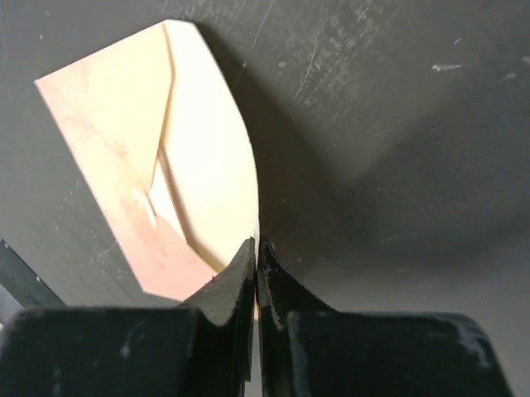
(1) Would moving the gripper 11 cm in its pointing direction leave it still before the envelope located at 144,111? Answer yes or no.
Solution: no
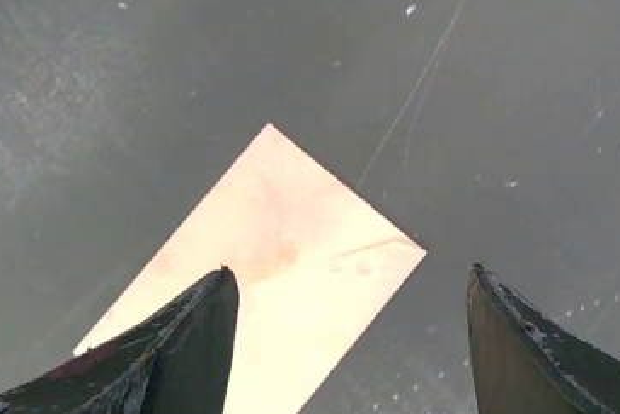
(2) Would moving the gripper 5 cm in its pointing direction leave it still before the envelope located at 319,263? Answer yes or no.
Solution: yes
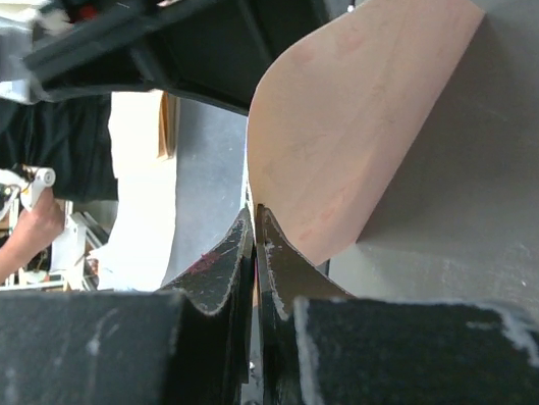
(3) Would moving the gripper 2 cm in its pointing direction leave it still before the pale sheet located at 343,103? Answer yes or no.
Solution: yes
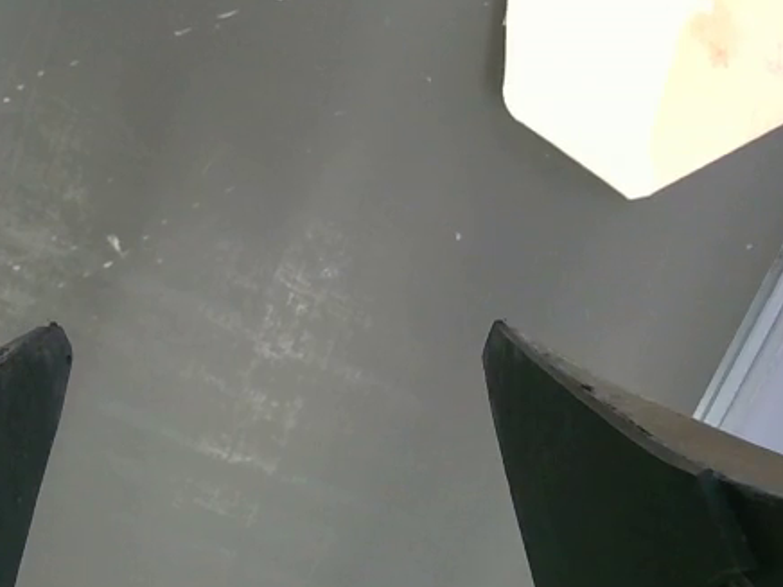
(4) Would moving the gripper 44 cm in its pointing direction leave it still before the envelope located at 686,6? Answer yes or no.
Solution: no
